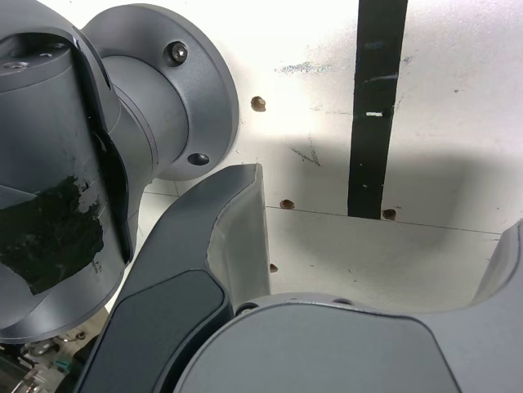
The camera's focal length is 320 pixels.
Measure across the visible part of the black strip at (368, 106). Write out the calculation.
Physical size ~ 1.9 cm
Edges: (354, 105), (393, 110)
Apparent size = sqrt((393 - 354)**2 + (110 - 105)**2) = 39 px
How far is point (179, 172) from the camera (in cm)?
20.4
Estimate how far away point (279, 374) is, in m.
0.051
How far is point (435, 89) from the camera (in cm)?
14.9
